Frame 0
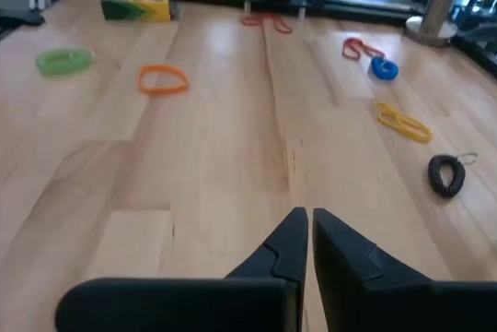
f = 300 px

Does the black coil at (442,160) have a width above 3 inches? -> no
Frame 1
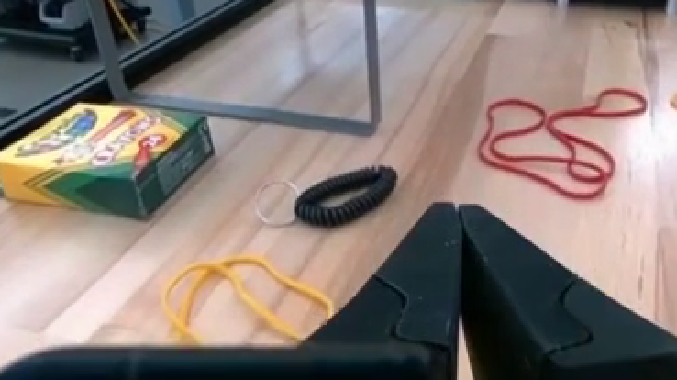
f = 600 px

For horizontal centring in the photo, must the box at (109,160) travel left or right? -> right
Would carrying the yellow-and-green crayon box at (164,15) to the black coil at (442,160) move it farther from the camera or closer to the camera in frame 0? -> closer
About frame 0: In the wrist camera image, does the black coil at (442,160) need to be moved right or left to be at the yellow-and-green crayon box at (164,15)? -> left
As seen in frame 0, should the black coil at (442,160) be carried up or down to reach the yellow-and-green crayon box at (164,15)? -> up
